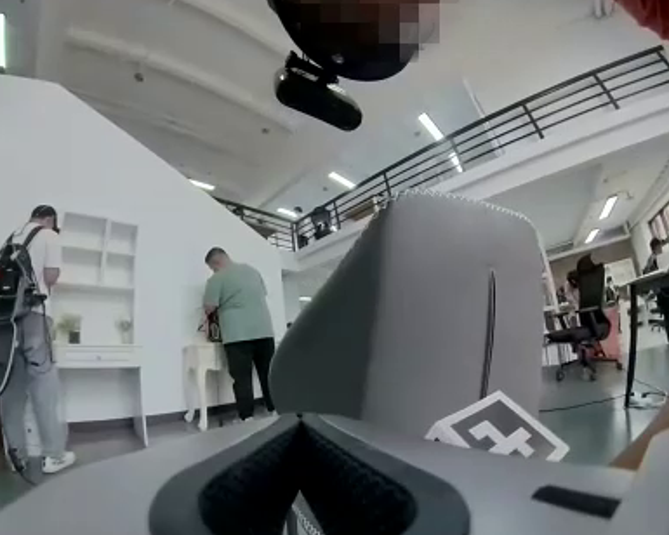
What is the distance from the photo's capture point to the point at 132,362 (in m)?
1.440

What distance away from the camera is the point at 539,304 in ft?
1.077

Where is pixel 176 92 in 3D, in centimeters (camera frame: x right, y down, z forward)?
(-295.0, -348.7, 404.1)

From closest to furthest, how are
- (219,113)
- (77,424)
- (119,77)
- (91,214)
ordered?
(77,424) < (91,214) < (119,77) < (219,113)

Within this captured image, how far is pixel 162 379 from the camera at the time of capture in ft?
6.298

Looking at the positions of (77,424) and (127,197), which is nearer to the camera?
(77,424)

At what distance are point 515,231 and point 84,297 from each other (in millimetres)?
2586

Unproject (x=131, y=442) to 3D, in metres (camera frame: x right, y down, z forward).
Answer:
(-1.485, 1.318, 1.369)

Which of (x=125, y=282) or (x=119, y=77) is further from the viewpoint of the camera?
(x=119, y=77)

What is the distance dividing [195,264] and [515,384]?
2.769 m

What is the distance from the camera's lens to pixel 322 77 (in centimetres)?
39.5

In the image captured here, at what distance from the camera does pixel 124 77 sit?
332.9cm

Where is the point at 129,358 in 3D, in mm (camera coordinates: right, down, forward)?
(-1411, 634, 1429)

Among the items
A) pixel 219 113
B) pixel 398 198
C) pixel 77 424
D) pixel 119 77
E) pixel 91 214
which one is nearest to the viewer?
pixel 398 198

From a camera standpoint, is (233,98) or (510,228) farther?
(233,98)

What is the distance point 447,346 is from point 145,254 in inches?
103.16

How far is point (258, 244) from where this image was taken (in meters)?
3.328

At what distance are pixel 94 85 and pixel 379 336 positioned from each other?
21.061 ft

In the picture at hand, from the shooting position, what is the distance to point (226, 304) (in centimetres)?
209.4

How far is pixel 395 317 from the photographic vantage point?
235 millimetres

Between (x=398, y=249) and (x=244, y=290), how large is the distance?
2.101m

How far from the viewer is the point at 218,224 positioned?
286.5cm

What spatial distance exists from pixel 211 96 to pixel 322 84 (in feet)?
18.255
